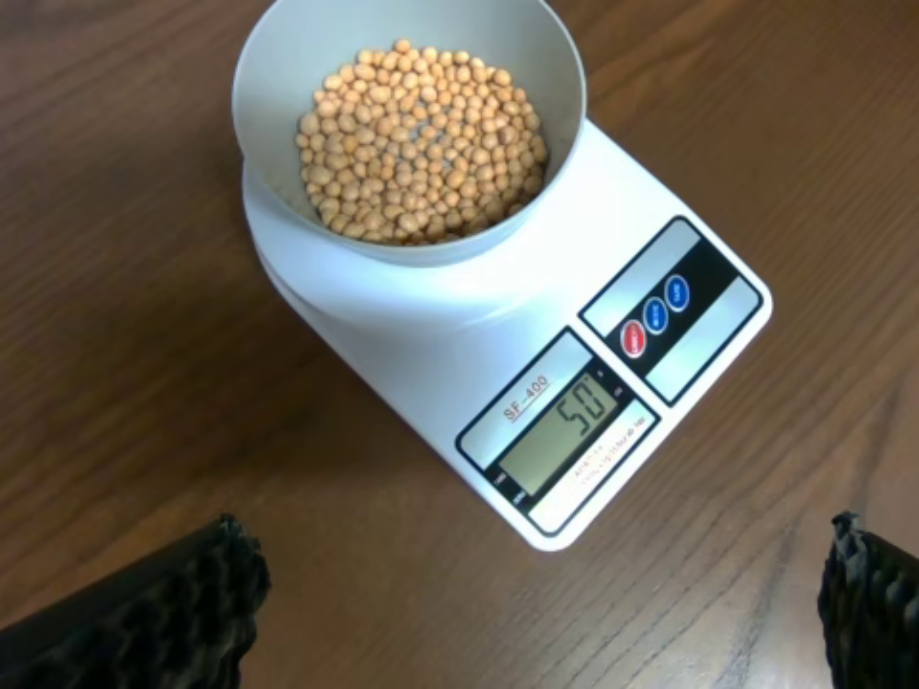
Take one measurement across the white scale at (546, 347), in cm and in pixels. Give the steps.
Actual span ≈ 15.1 cm
Edges: (374, 389), (617, 147)
Span in the image = √((617 − 374)² + (389 − 147)²) = 343 px
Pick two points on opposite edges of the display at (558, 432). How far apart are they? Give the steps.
Actual span ≈ 5.1 cm
Edges: (513, 478), (603, 389)
Span in the image = √((603 − 513)² + (478 − 389)²) = 127 px
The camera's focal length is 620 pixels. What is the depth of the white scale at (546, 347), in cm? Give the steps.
Depth = focal length × actual span / span in the image = 620 × 15.1 / 343 = 27.3 cm
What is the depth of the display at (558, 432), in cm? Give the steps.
Depth = focal length × actual span / span in the image = 620 × 5.1 / 127 = 24.9 cm
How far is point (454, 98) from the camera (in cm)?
25.5
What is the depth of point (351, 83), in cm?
25.0
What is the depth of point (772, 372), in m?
0.28
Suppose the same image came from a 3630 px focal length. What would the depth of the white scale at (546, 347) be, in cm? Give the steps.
Depth = focal length × actual span / span in the image = 3630 × 15.1 / 343 = 159.8 cm
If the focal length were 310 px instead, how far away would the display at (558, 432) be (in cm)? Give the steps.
Depth = focal length × actual span / span in the image = 310 × 5.1 / 127 = 12.4 cm
